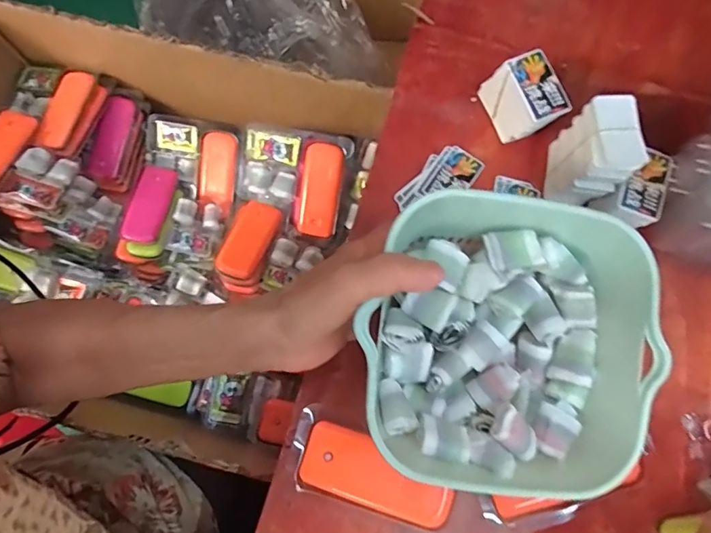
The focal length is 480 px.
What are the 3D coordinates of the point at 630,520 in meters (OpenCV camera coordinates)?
(0.194, 0.179, 0.342)

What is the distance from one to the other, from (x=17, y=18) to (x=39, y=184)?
180 mm

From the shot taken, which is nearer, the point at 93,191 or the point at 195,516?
the point at 195,516

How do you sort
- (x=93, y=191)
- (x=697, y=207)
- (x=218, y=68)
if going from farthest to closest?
1. (x=93, y=191)
2. (x=218, y=68)
3. (x=697, y=207)

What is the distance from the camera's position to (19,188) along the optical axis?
49.8 cm

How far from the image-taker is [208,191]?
24.03 inches

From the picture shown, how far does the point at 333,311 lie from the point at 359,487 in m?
0.152

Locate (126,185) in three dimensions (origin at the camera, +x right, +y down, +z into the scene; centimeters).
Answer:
(-30.8, -10.9, 62.9)

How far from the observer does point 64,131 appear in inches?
21.65

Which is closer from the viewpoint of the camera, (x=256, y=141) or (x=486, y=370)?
(x=486, y=370)

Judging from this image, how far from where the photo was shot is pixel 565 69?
42.8 cm

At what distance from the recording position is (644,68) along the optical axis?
43.1cm

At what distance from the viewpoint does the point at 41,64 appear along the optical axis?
1.911 ft

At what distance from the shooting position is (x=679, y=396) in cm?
36.7

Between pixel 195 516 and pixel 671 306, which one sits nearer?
pixel 671 306

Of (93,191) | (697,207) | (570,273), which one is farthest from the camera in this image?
(93,191)

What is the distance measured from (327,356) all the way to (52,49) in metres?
0.530

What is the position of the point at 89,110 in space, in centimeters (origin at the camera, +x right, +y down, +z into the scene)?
(-32.5, -19.0, 56.8)

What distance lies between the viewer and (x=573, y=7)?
1.455ft

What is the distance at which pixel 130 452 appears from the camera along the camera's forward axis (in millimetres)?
433

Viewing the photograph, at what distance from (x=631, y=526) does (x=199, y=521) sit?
0.368 metres

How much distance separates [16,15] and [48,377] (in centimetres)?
43.6

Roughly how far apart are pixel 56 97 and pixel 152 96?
0.108 meters
